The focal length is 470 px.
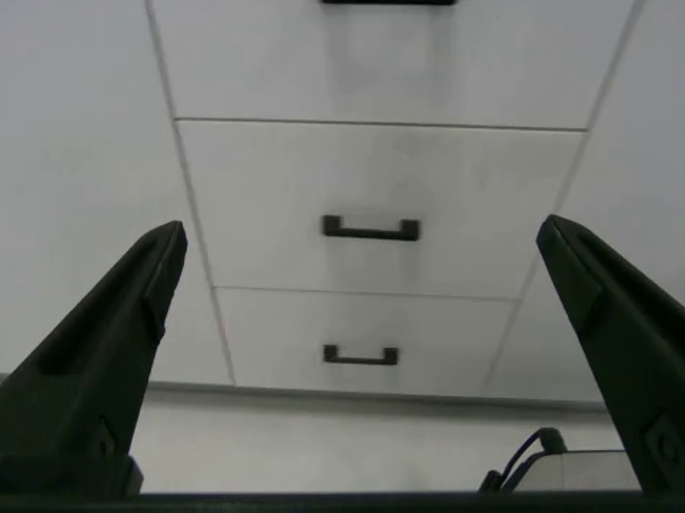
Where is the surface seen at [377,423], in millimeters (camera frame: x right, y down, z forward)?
(53, 259, 716)

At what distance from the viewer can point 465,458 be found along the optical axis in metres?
0.69

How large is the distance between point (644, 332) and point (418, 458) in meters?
0.66

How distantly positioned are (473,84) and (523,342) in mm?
336

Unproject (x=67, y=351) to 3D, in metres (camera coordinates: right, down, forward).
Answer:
(-0.049, 0.017, 0.081)

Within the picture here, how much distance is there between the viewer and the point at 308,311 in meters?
0.55

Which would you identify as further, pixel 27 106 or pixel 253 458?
pixel 253 458

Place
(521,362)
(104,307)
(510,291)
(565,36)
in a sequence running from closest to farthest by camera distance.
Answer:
(104,307), (565,36), (510,291), (521,362)

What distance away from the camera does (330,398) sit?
73.0cm

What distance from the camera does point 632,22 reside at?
355mm

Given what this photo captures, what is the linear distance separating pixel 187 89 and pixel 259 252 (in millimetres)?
180

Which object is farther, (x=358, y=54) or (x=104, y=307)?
(x=358, y=54)

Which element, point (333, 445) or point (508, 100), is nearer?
point (508, 100)

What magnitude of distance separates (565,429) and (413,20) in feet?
2.15

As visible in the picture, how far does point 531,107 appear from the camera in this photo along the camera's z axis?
0.40 metres

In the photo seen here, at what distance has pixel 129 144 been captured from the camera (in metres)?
0.43

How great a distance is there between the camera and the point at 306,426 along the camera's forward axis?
0.71 m

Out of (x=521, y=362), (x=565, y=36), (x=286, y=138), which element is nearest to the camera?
(x=565, y=36)

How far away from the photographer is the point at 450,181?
443 millimetres

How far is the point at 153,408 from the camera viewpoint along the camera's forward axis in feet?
2.40

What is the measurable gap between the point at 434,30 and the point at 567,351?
42.9 centimetres

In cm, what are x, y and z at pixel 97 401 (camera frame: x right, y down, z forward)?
(-4.1, 2.4, 7.6)

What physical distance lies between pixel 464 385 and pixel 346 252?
280mm
